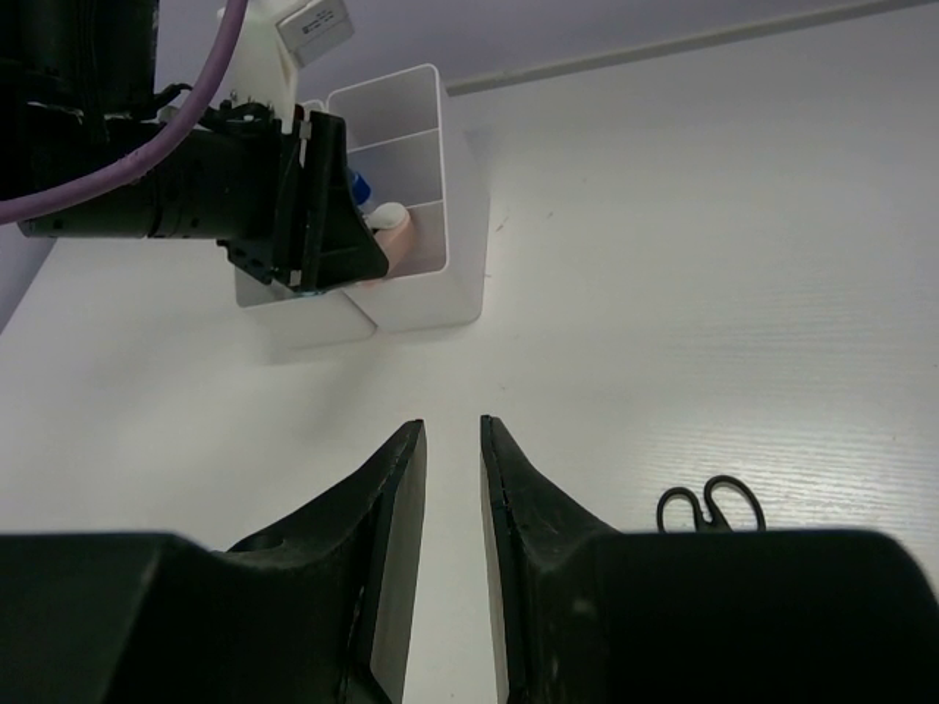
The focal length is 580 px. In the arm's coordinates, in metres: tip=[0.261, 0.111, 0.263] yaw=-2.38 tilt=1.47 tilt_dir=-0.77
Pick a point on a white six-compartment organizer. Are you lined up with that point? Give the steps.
White six-compartment organizer: at (408, 147)
Spot straight below the gripper: (611, 602)
Offset right in the image ≈ -0.089 m
Offset up in the image ≈ 0.307 m
Image right, in the arm's axes = (cos(yaw), sin(yaw)) = (cos(-2.38), sin(-2.38)) = (-0.724, -0.690)
Image up, in the arm's axes = (-sin(yaw), cos(yaw)) = (0.690, -0.724)
Move = offset right × image right + offset up × image up = -0.089 × (-0.724, -0.690) + 0.307 × (0.690, -0.724) = (0.276, -0.161) m
Goal = tip + move = (0.261, 0.111) + (0.276, -0.161) = (0.537, -0.050) m
Length of the move = √(0.276² + (-0.161)²) = 0.320 m
Lined up (within 0.02 m)? 0.320 ≥ 0.02, so no
